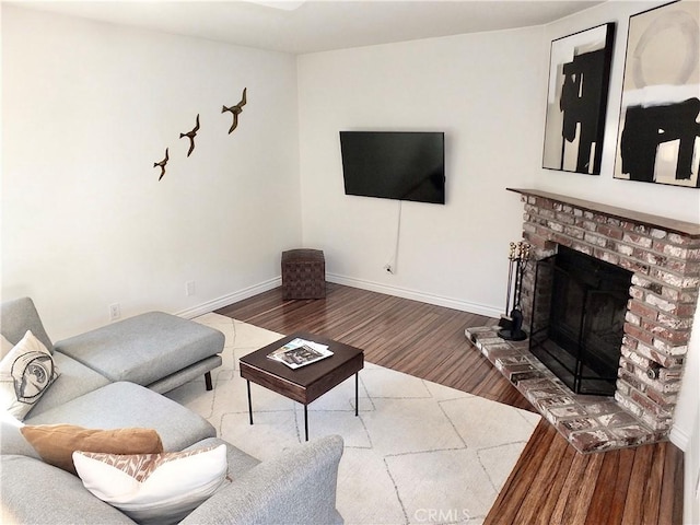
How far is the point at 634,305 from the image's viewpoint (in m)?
2.76

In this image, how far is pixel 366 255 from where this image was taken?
5.25 meters

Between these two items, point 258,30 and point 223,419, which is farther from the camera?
point 258,30

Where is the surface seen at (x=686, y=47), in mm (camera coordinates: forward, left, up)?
(2420, -1688, 1078)

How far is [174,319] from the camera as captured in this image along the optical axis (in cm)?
335

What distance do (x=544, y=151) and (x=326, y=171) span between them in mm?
2340

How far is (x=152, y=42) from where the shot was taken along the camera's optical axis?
3.83 m

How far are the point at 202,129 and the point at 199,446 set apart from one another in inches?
122

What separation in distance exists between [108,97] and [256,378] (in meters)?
2.47

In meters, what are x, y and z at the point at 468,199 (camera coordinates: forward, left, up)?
(4.40, -1.08, 0.57)

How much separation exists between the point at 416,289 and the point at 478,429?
2251mm

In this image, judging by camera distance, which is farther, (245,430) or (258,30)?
(258,30)

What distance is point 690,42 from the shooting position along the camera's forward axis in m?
2.40

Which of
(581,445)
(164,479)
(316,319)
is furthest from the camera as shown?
(316,319)

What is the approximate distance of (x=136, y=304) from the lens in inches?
160

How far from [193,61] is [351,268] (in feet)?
8.51

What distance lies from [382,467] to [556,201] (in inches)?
84.4

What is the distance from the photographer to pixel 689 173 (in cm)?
245

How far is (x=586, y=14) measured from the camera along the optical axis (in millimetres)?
3223

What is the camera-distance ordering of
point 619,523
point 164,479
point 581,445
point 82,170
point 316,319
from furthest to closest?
point 316,319 → point 82,170 → point 581,445 → point 619,523 → point 164,479

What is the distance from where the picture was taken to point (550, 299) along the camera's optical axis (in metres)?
3.70

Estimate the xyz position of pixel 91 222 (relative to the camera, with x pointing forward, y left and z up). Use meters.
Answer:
(3.66, 1.97, 0.30)

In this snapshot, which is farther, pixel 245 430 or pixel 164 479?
pixel 245 430
